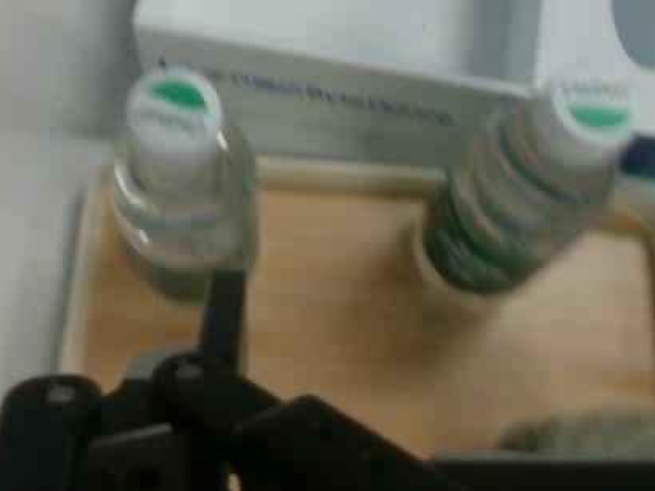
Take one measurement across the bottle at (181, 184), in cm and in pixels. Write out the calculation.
Physical size: about 5.2 cm
Endpoints: (113, 184), (256, 184)
Size in the image = 256 - 113 = 143 px
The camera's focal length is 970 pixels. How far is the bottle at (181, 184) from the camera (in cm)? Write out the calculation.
Depth = focal length * physical size / size in the image = 970 * 5.2 / 143 = 35.3 cm
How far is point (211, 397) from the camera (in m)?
0.13
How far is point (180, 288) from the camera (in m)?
0.41
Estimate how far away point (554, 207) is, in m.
0.36
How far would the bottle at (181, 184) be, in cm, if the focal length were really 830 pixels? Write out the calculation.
Depth = focal length * physical size / size in the image = 830 * 5.2 / 143 = 30.2 cm
